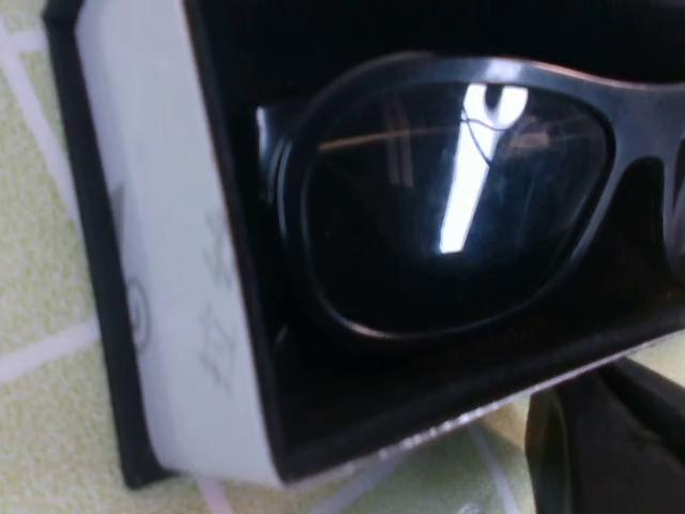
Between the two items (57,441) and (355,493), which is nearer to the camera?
(57,441)

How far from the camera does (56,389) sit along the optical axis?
0.08 m

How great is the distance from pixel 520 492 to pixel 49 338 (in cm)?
8.6

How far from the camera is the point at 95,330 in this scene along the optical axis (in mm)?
81

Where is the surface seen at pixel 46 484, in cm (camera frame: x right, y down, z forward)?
(-3.4, 2.5, 7.5)

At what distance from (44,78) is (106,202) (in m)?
0.02

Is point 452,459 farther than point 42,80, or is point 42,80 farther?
point 452,459

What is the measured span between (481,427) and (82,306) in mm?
72

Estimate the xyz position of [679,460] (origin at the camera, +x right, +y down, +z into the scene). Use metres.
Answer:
(0.042, 0.024, 0.080)

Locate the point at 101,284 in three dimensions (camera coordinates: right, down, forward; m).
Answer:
(-0.029, 0.002, 0.081)

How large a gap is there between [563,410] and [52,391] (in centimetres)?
6.7

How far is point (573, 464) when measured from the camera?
0.08m

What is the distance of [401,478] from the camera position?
105 millimetres

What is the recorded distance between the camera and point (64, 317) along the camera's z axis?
79 mm

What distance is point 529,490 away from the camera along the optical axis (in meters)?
0.12

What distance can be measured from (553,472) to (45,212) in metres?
0.08

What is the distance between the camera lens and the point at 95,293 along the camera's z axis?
0.08 m

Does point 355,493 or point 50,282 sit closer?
point 50,282

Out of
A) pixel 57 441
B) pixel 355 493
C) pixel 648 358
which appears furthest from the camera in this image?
pixel 648 358

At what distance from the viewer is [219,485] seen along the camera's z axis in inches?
3.45

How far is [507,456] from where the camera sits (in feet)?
0.39

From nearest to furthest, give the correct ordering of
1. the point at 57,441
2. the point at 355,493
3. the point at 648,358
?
the point at 57,441, the point at 355,493, the point at 648,358
